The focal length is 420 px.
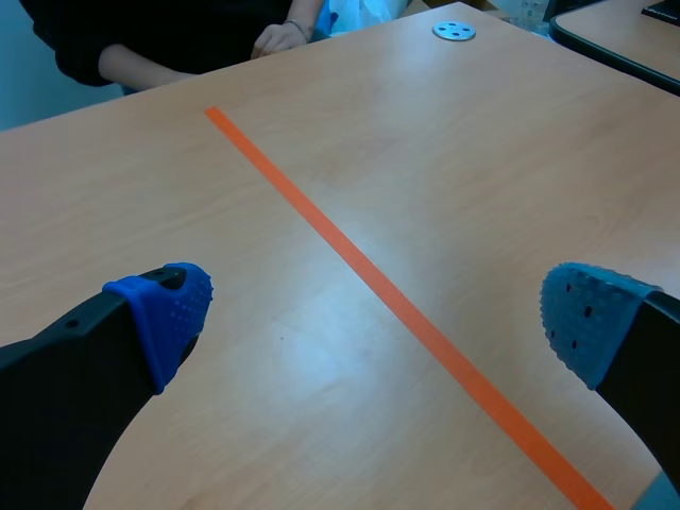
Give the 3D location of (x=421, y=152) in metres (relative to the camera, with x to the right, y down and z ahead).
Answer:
(0.095, -0.137, 0.513)

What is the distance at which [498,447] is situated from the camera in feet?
0.968

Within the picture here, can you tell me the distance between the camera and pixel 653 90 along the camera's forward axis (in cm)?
63.1

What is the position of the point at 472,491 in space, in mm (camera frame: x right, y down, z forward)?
(86, 153, 277)

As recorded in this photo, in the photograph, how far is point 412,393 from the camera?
12.55 inches

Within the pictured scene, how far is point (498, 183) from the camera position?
0.482 m

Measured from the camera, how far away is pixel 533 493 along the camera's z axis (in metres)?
0.278

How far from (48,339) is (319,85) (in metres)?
0.610

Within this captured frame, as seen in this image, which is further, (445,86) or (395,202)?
(445,86)

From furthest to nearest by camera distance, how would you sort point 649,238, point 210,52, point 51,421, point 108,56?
point 210,52 → point 108,56 → point 649,238 → point 51,421

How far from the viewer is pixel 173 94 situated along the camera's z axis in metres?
0.584

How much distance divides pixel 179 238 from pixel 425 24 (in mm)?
631

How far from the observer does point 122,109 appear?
554 millimetres

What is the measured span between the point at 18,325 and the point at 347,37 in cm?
64.5

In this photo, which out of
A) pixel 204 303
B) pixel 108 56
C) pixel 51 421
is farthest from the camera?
pixel 108 56

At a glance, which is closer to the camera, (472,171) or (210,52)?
(472,171)

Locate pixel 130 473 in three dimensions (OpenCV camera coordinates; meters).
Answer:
(-0.143, 0.141, 0.278)

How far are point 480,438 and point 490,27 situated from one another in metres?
0.758

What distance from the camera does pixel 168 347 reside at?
0.305 ft

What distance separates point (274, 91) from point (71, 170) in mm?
282

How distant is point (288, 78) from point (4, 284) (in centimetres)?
44.7

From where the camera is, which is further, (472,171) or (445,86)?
(445,86)

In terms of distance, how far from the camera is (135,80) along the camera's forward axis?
2.606 feet
